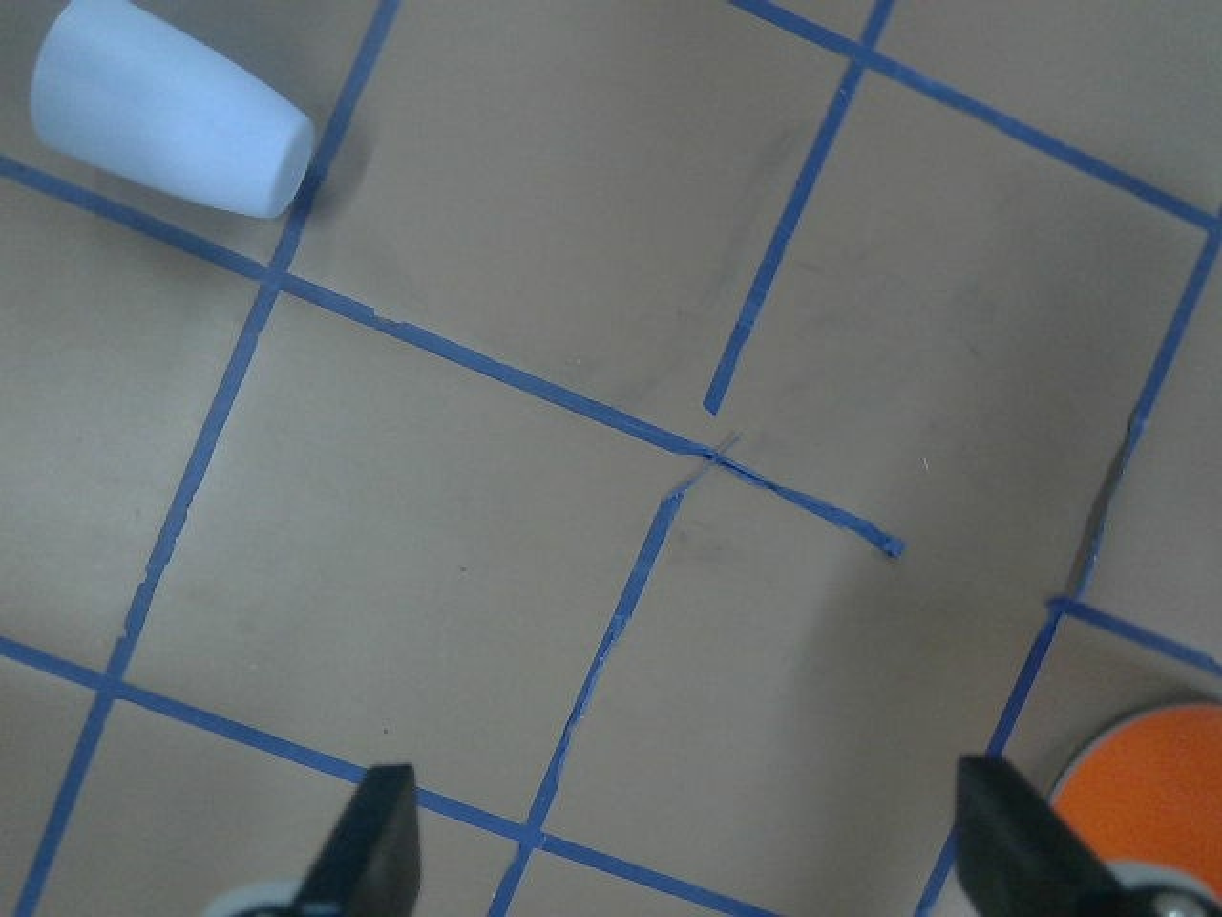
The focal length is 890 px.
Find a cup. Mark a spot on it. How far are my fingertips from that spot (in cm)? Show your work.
Where the fingertips would meet: at (680, 780), depth ~ 16.0 cm
Cup: at (134, 96), depth ~ 39.4 cm
Forward = object depth - fingertip depth = 39.4 - 16.0 = 23.4 cm
Right of the fingertips ~ -22.6 cm
Down from the fingertips ~ -22.1 cm
Straight-line distance = sqrt(forward**2 + right**2 + down**2) = sqrt(23.4**2 + (-22.6)**2 + (-22.1)**2) = 39.3 cm
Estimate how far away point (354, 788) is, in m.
0.494
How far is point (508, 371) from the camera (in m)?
0.484
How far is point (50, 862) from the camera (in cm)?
48.3
